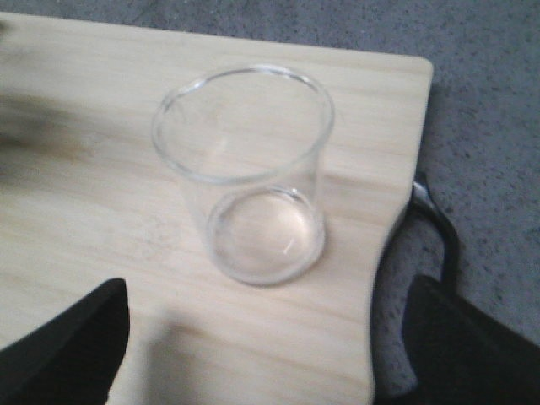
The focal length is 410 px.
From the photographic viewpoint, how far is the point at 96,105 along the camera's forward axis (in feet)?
0.718

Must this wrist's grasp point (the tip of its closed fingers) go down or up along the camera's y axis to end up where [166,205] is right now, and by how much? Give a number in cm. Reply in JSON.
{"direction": "up", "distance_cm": 2.7}

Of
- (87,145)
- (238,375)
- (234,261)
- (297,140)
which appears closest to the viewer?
(238,375)

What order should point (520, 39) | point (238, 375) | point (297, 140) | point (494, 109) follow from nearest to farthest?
point (238, 375) → point (297, 140) → point (494, 109) → point (520, 39)

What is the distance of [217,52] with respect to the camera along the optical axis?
24.3 cm

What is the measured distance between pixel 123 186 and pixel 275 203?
0.067 m

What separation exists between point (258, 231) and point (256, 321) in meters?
0.035

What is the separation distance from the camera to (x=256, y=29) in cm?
29.0

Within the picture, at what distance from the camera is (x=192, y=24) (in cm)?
30.2

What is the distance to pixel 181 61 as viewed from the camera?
240mm

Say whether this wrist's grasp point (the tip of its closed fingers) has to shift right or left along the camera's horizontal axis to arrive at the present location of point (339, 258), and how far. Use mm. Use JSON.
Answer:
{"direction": "right", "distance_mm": 23}

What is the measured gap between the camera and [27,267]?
157 mm

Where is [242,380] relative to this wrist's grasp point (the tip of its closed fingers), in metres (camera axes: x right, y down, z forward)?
(-0.010, 0.024, 0.007)

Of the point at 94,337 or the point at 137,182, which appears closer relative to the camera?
the point at 94,337

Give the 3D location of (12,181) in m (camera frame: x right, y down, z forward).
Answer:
(-0.117, -0.005, 0.187)

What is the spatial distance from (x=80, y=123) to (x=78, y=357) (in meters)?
0.153

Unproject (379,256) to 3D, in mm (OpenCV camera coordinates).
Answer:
(38, 22, 148)

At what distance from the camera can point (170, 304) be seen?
0.465ft

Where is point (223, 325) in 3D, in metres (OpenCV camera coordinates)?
(-0.016, 0.043, 0.135)

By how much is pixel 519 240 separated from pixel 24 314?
188 mm

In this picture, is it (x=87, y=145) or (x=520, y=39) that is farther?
(x=520, y=39)

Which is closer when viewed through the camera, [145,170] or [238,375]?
[238,375]

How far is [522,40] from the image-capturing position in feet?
0.848

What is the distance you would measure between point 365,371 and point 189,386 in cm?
5.3

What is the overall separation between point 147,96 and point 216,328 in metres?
0.137

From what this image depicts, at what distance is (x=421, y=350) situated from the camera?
10.7cm

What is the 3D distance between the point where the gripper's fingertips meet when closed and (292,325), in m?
0.020
